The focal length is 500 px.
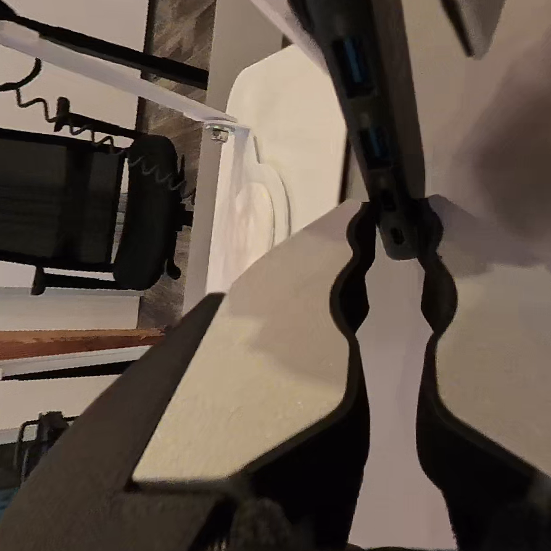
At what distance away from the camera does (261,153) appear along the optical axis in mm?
318

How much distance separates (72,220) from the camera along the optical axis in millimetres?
1989

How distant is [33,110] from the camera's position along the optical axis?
4.050 m

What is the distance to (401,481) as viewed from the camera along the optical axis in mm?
193

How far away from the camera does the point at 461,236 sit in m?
0.102

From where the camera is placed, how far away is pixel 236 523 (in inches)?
2.46

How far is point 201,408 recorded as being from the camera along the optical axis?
7.8 centimetres

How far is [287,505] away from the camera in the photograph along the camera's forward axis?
0.072m
